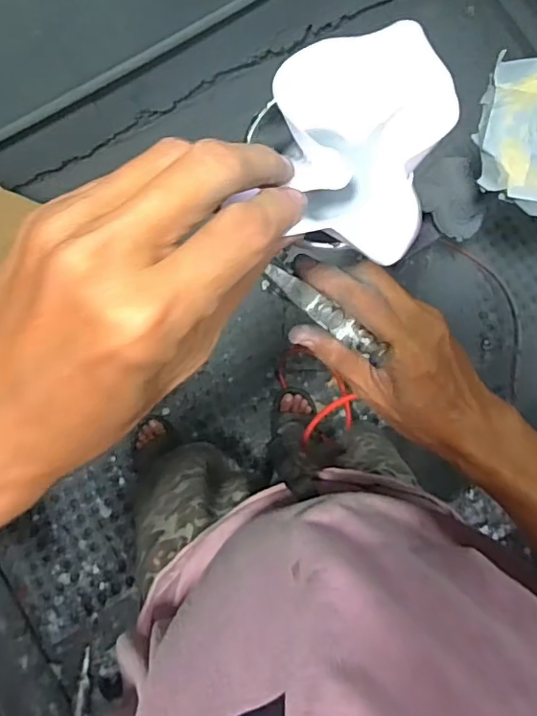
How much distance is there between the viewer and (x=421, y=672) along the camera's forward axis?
0.917ft

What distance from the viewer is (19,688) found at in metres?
1.44

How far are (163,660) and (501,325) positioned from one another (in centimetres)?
132.3

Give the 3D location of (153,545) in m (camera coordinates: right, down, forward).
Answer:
(-0.137, 0.198, 0.712)

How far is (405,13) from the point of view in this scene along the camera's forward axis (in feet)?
4.37

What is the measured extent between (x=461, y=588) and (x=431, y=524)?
0.392 feet

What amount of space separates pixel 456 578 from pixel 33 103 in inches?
43.90

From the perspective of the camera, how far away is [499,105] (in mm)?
516

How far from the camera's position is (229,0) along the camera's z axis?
1072 millimetres

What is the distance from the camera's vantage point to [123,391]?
16.8 centimetres

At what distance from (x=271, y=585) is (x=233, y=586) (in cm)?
3.1

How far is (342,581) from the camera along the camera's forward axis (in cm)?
34.9

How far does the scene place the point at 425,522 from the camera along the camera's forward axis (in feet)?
1.58

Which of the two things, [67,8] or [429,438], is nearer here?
[429,438]

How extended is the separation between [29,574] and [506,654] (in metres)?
1.38

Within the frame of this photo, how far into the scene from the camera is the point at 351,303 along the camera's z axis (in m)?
0.32

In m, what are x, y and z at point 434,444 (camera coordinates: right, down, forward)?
(0.107, 0.044, 0.374)

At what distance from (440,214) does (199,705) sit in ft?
2.33

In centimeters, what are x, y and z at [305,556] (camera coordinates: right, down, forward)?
(2.3, 11.4, 39.3)
